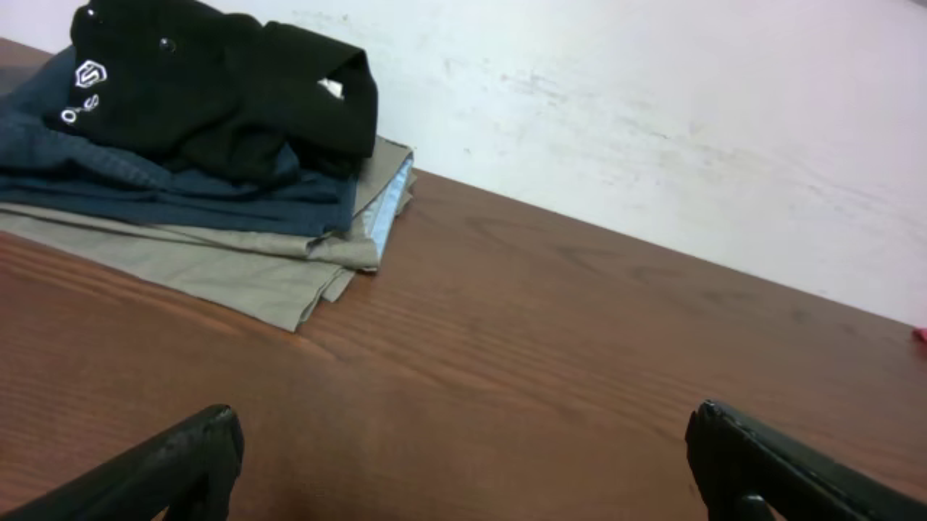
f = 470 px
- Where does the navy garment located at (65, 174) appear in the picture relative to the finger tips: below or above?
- Above.
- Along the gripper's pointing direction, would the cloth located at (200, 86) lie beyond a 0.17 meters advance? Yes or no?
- Yes.
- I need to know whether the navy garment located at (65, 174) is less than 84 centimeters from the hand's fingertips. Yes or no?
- Yes.
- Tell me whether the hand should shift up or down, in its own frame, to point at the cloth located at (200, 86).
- Up.
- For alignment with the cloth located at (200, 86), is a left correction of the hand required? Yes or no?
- Yes.
